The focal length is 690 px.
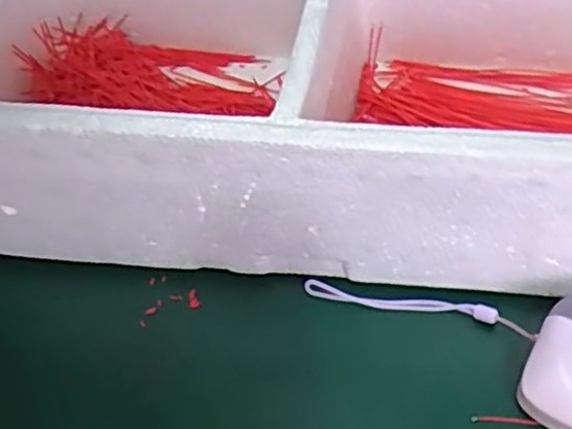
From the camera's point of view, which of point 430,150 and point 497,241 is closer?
point 430,150

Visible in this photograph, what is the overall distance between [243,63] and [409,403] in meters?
0.243

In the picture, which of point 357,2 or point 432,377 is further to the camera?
point 357,2

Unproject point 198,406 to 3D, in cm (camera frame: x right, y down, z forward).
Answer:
(-4.0, 9.2, 33.5)

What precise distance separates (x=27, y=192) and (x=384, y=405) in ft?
0.628

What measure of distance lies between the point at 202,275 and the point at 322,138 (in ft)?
0.436

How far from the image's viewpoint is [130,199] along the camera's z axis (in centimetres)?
33.2

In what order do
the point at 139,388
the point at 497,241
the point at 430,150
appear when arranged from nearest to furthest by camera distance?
the point at 430,150 < the point at 497,241 < the point at 139,388

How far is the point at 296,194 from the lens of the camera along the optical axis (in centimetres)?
30.1

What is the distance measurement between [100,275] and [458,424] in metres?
0.208

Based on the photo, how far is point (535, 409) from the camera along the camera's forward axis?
282 millimetres

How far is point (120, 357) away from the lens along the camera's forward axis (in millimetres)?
367

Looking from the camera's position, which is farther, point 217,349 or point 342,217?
point 217,349

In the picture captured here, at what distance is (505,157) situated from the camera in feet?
0.833

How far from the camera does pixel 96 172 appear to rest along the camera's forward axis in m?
0.322

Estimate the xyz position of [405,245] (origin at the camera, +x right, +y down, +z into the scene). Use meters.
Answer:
(0.056, 0.015, 0.313)

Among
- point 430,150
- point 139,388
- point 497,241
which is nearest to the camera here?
point 430,150

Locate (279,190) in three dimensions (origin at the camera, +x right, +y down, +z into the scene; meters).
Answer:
(-0.001, -0.009, 0.301)

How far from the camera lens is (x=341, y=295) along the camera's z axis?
0.356m

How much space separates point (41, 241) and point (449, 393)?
8.68 inches

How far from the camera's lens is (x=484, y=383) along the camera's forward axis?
0.310 m

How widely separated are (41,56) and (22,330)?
16.0cm

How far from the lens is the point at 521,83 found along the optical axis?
0.392 metres
